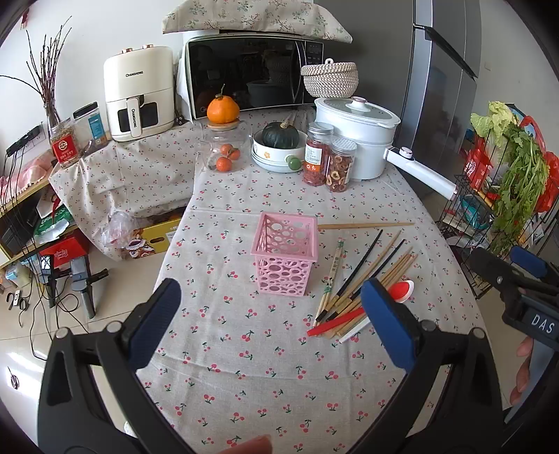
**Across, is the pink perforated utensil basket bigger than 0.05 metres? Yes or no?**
Yes

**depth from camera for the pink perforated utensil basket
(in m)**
0.255

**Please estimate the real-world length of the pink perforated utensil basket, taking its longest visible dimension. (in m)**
0.116

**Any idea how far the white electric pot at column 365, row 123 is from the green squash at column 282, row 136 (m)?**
0.207

